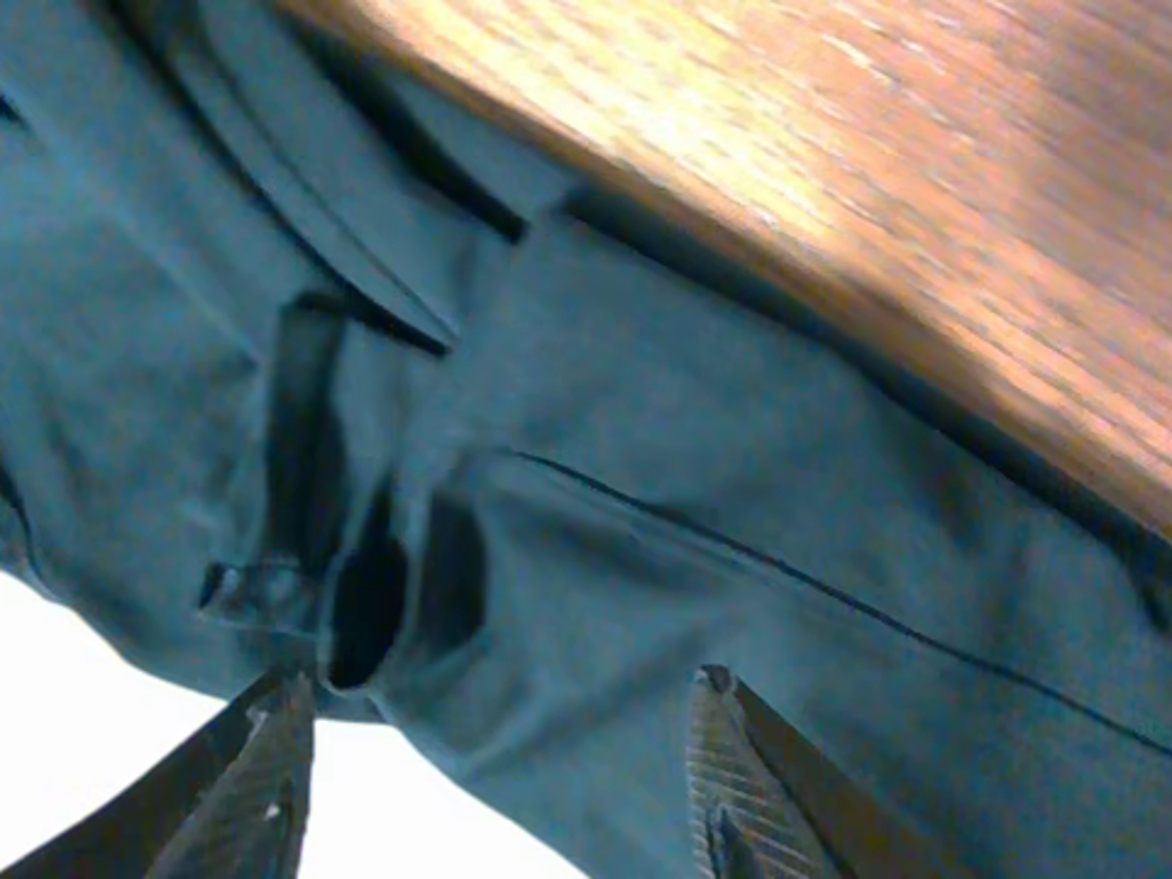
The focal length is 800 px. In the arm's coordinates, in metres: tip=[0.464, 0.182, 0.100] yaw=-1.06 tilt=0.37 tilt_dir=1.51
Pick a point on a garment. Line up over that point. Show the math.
Garment: pixel (296, 377)
Spot straight below the gripper: (627, 505)
Offset right in the picture ≈ -0.085 m
Offset up in the picture ≈ 0.024 m
Picture right, in the arm's axes = (cos(yaw), sin(yaw)) = (cos(-1.06), sin(-1.06)) = (0.489, -0.872)
Picture up, in the arm's axes = (-sin(yaw), cos(yaw)) = (0.872, 0.489)
Move = offset right × picture right + offset up × picture up = -0.085 × (0.489, -0.872) + 0.024 × (0.872, 0.489) = (-0.021, 0.086) m
New position = tip + move = (0.464, 0.182) + (-0.021, 0.086) = (0.443, 0.268) m
Length of the move = √((-0.021)² + 0.086²) = 0.089 m
Lined up to begin with (within 0.02 m)? 0.089 ≥ 0.02, so no
